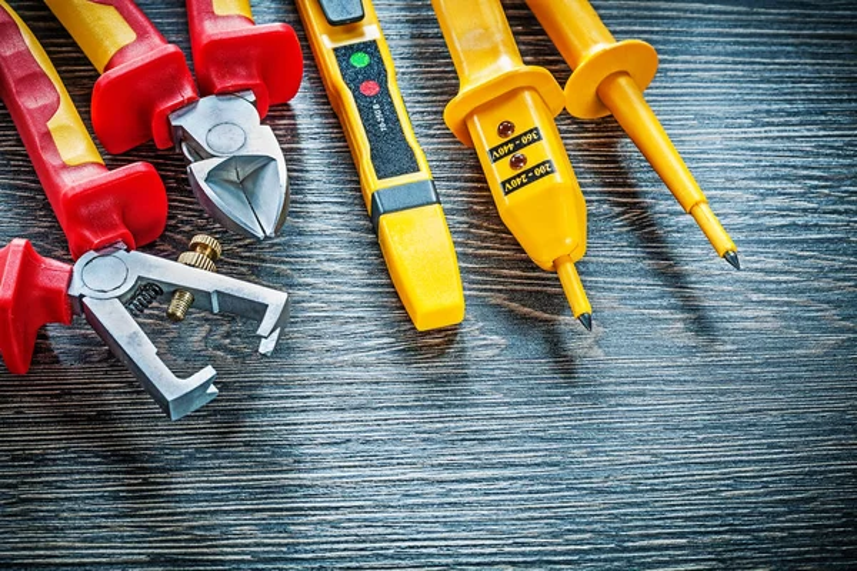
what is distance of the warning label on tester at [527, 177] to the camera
around 21.4 in
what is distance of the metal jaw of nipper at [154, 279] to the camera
around 20.3 in
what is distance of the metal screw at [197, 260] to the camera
around 20.7 in
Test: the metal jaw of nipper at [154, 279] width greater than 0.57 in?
yes
